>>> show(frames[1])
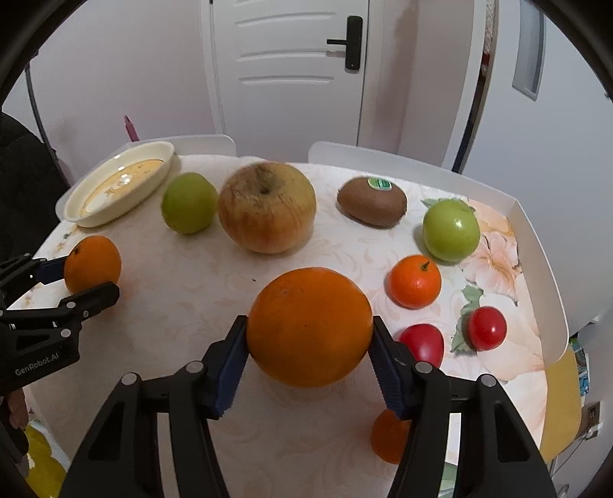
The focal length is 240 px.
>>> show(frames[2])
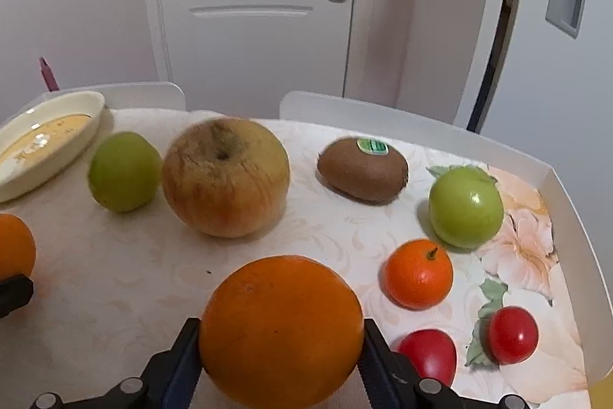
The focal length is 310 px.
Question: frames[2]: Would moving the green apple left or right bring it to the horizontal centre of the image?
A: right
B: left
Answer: B: left

